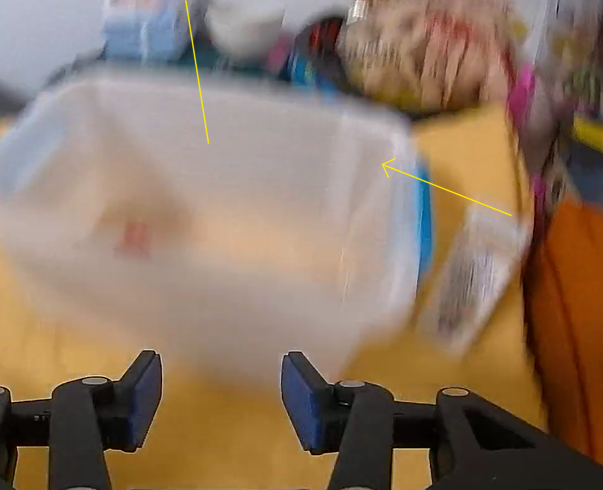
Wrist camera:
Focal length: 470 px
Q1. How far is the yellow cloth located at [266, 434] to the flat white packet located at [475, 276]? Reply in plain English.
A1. A string stretched from the yellow cloth located at [266, 434] to the flat white packet located at [475, 276] would measure 18.0cm.

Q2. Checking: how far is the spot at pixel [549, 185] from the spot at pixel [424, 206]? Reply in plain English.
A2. The estimated distance from the spot at pixel [424, 206] to the spot at pixel [549, 185] is 41.4cm.

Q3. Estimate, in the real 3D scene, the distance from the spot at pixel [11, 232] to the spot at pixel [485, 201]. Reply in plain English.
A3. As the crow flies, the spot at pixel [11, 232] to the spot at pixel [485, 201] is 36.6cm.

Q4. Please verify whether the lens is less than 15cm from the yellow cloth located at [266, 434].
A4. no

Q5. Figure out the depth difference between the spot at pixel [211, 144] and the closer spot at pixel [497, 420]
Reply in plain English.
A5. The additional distance from the camera to the spot at pixel [211, 144], beyond the spot at pixel [497, 420], is 27.8cm.

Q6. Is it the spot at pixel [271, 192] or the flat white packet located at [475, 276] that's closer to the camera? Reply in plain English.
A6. Comparing how far the spot at pixel [271, 192] and the flat white packet located at [475, 276] are from the camera, the nearer is the flat white packet located at [475, 276].

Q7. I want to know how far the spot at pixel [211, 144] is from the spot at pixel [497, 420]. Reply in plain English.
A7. From the spot at pixel [211, 144] to the spot at pixel [497, 420] it is 31.9cm.

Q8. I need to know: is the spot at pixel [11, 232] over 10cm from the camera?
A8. yes

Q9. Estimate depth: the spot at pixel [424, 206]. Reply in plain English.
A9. The spot at pixel [424, 206] sits 27.9cm from the camera.

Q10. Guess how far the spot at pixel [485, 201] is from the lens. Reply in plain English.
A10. Relative to the camera, the spot at pixel [485, 201] sits at a depth of 39.5cm.

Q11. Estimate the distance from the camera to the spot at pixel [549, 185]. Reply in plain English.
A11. The range from the camera to the spot at pixel [549, 185] is 58.5cm.

